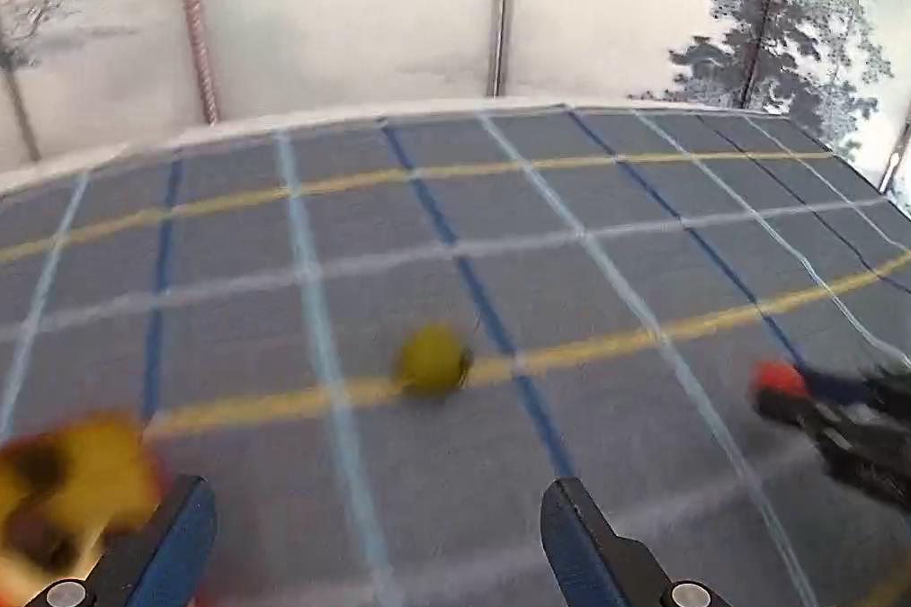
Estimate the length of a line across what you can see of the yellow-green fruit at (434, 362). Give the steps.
True size ≈ 3.9 cm
Edge pixels: (397, 351), (468, 373)
Apparent size = √((468 - 397)² + (373 - 351)²) = 74 px
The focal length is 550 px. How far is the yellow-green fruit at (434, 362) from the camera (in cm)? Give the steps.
Distance = focal length × true size / apparent size = 550 × 3.9 / 74 = 29.0 cm
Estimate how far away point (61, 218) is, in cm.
44.7
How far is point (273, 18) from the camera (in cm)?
76.9
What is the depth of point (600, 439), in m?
0.28
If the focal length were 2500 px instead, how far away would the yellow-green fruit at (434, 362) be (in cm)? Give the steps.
Distance = focal length × true size / apparent size = 2500 × 3.9 / 74 = 131.8 cm
